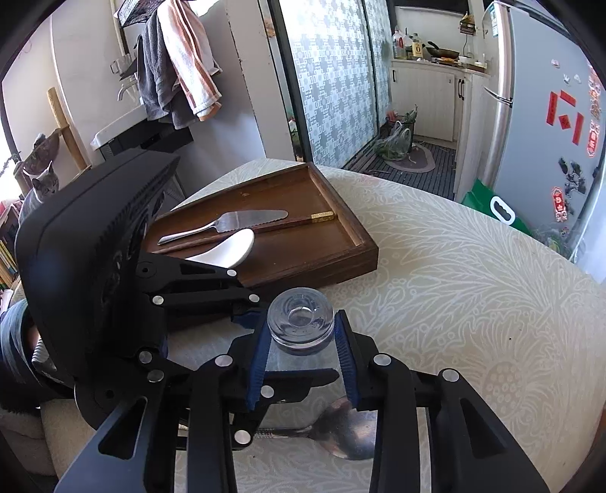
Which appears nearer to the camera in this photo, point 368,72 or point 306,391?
point 306,391

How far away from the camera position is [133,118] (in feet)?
1.76

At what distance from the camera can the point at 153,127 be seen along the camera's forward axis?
62.6 centimetres

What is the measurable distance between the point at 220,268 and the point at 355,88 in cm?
131.4

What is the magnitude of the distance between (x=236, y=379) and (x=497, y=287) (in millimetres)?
217

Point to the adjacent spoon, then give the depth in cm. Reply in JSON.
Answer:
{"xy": [347, 436], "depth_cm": 10.1}

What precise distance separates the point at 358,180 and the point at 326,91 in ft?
2.69

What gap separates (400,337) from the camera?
0.15 metres

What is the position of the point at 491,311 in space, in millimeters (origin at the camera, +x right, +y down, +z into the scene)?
(157, 46, 142)

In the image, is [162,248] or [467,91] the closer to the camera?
[162,248]

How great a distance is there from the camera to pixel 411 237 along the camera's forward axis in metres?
0.21

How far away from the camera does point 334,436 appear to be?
0.10 m

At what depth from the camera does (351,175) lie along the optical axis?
308mm

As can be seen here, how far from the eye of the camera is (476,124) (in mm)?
652

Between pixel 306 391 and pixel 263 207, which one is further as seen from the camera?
pixel 263 207

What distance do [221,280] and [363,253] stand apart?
0.354 feet

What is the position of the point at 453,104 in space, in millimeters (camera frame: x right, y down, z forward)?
(1137, -1146, 1195)

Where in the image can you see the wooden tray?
(352, 243)

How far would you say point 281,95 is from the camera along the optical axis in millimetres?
602
